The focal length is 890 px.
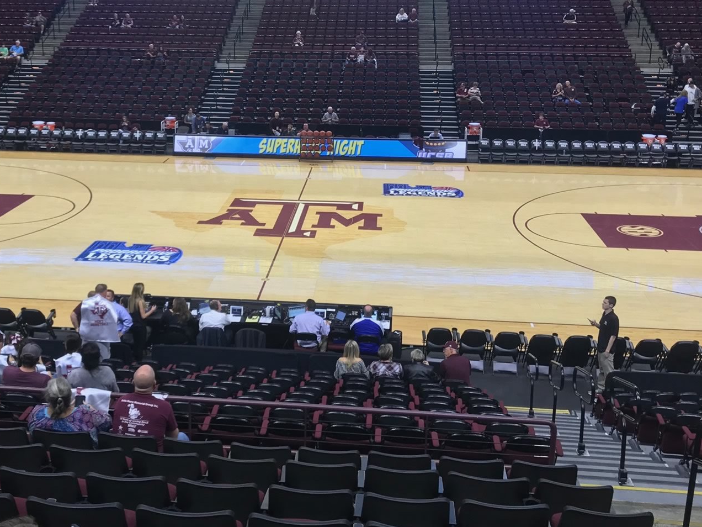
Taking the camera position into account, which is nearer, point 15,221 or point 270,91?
point 15,221

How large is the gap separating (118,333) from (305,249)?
23.2 ft

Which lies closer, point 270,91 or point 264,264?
point 264,264

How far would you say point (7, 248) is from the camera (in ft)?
62.0

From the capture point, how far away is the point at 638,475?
30.8 feet

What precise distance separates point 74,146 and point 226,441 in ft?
78.0

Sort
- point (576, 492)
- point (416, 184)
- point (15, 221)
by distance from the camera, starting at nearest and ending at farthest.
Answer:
point (576, 492) < point (15, 221) < point (416, 184)

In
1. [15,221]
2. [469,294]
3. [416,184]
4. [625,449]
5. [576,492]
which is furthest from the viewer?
[416,184]

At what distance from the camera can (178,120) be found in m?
31.3

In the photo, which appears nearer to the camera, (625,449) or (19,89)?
(625,449)

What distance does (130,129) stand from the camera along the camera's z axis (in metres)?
30.5

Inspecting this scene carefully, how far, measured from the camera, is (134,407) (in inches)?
280

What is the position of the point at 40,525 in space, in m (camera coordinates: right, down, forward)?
(-1.70, 1.43, 4.82)

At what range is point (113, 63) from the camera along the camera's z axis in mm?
34150

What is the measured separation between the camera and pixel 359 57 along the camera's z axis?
111ft

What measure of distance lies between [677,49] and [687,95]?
3.69 meters

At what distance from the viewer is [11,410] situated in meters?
8.52

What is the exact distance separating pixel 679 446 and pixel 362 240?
427 inches

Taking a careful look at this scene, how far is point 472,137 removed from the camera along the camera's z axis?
101ft

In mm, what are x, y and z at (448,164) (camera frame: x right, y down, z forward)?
(3181, -3267, 29526)

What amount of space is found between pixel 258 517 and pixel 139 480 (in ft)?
3.02

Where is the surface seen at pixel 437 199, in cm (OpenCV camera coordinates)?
(232, -174, 2437)

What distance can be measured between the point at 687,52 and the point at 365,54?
11898mm
